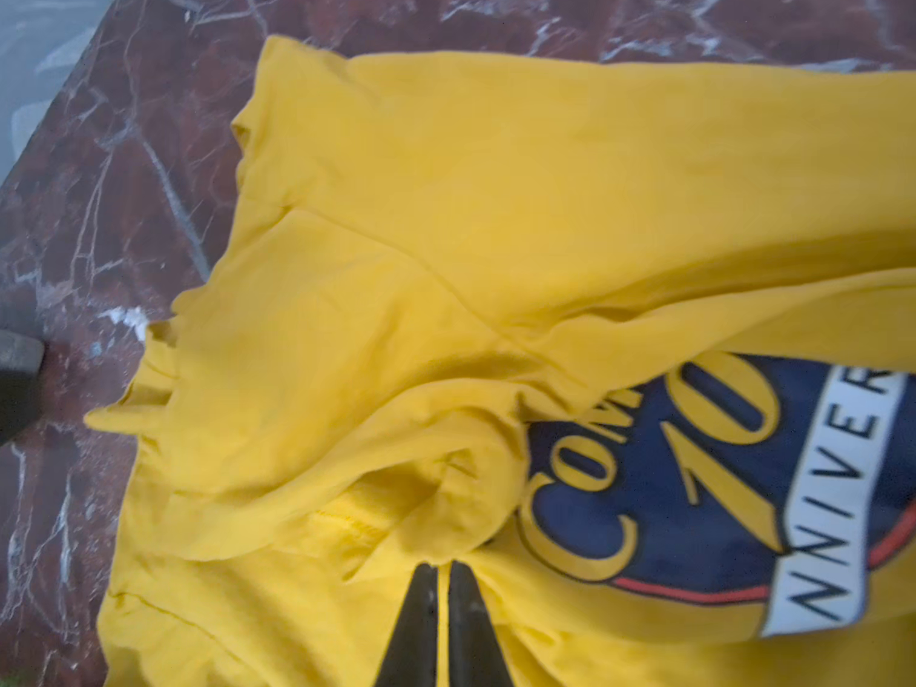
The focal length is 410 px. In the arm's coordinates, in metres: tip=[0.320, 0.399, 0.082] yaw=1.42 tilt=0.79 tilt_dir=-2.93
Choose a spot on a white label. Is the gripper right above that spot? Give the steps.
White label: pixel (821, 570)
Going straight down, the gripper lands at: (480, 544)
Error right in the image ≈ 0.097 m
Error up in the image ≈ -0.005 m
Image right, in the arm's axes = (cos(yaw), sin(yaw)) = (cos(1.42), sin(1.42)) = (0.150, 0.989)
Image up, in the arm's axes = (-sin(yaw), cos(yaw)) = (-0.989, 0.150)
Move = error right × image right + error up × image up = 0.097 × (0.150, 0.989) + (-0.005) × (-0.989, 0.150) = (0.019, 0.095) m
New position = tip + move = (0.320, 0.399) + (0.019, 0.095) = (0.339, 0.494) m
Distance to move = √(0.019² + 0.095²) = 0.097 m
Lined up (within 0.02 m)? 0.097 ≥ 0.02, so no
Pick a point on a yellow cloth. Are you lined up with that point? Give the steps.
Yellow cloth: pixel (510, 230)
Going straight down, the gripper lands at: (480, 544)
Error right in the image ≈ 0.015 m
Error up in the image ≈ 0.109 m
Image right, in the arm's axes = (cos(yaw), sin(yaw)) = (cos(1.42), sin(1.42)) = (0.150, 0.989)
Image up, in the arm's axes = (-sin(yaw), cos(yaw)) = (-0.989, 0.150)
Move = error right × image right + error up × image up = 0.015 × (0.150, 0.989) + 0.109 × (-0.989, 0.150) = (-0.106, 0.031) m
New position = tip + move = (0.320, 0.399) + (-0.106, 0.031) = (0.214, 0.430) m
Distance to move = √((-0.106)² + 0.031²) = 0.110 m
Lined up (within 0.02 m)? 0.110 ≥ 0.02, so no
